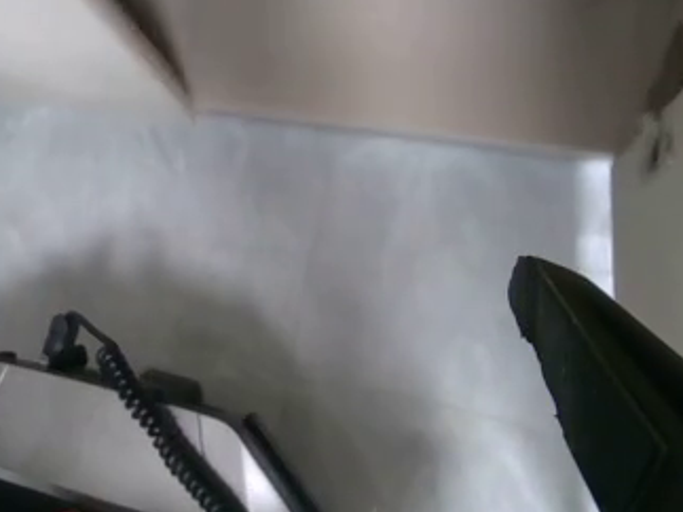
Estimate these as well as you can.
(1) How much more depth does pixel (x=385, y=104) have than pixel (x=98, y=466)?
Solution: 13.9 cm
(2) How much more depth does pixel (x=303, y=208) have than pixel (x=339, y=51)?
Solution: 10.7 cm
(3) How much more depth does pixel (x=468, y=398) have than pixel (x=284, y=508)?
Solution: 21.9 cm
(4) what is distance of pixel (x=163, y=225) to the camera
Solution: 79.4 cm
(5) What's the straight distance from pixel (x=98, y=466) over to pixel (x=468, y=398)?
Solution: 37.7 cm
